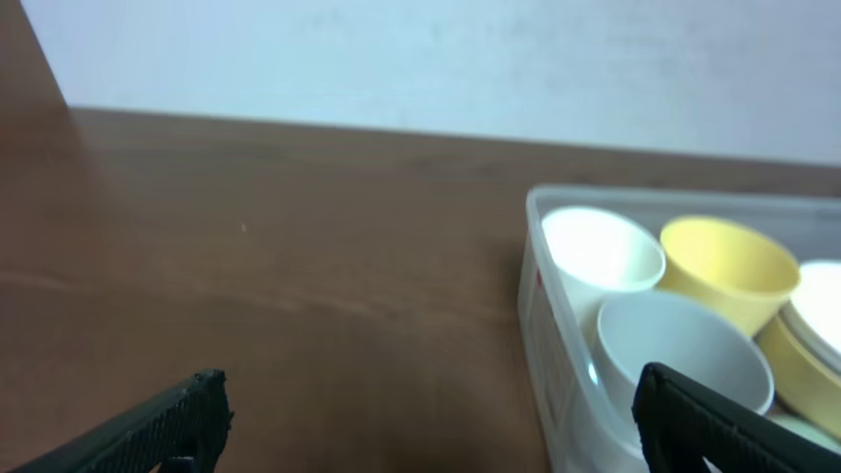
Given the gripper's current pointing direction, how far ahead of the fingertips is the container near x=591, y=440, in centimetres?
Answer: 4.9 centimetres
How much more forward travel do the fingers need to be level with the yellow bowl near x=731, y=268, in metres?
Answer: 0.174 metres
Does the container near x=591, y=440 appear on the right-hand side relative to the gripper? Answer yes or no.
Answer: yes
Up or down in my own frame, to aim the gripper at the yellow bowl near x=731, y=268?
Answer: down
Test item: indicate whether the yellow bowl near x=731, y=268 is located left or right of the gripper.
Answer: right
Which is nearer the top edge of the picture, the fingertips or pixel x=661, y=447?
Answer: the fingertips
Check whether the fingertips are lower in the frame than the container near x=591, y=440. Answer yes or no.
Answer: no
